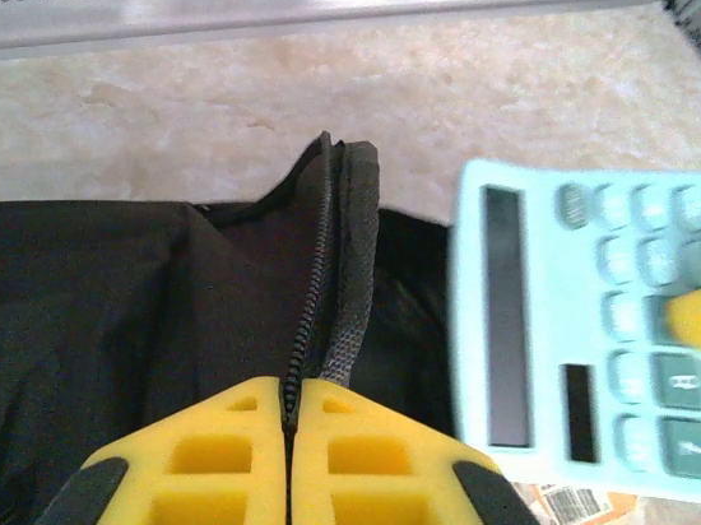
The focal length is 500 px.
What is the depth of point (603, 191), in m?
0.20
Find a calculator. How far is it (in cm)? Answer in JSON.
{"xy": [579, 391], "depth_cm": 17.9}
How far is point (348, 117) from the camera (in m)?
0.52
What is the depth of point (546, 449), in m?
0.17
